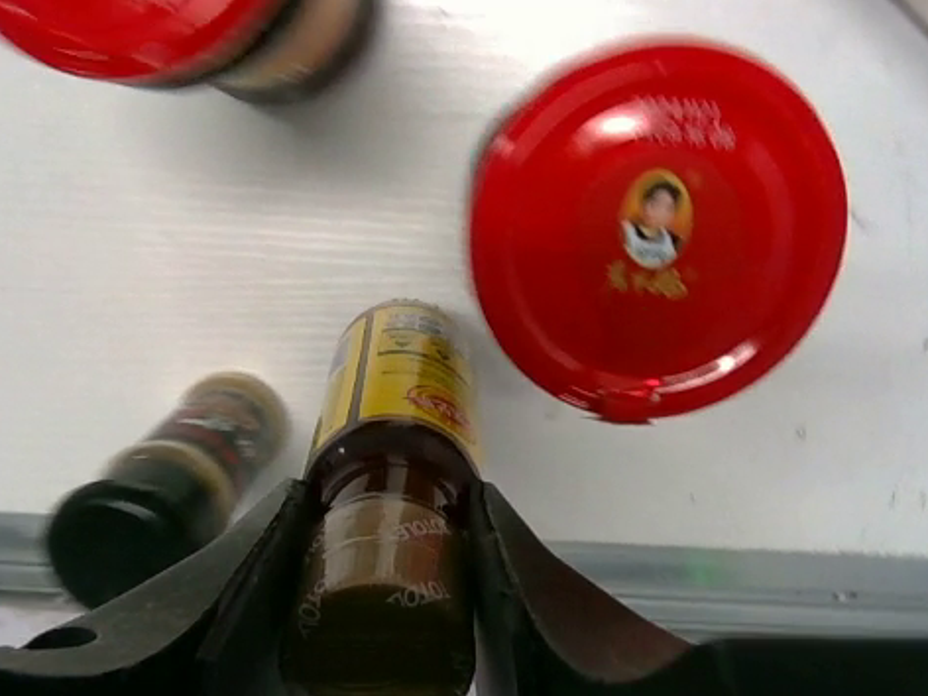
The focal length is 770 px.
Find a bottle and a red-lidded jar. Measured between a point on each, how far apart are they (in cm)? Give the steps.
Bottle: at (168, 494), depth ≈ 19.7 cm
Red-lidded jar: at (655, 215), depth ≈ 13.0 cm
Gap across the image ≈ 11.8 cm
Depth gap = 19.7 - 13.0 = 6.7 cm
Straight-line distance = √(gap across the image² + depth gap²) = √(11.8² + 6.7²) = 13.6 cm
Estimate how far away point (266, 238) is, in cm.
27.0
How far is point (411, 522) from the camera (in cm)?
12.3
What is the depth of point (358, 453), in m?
0.15
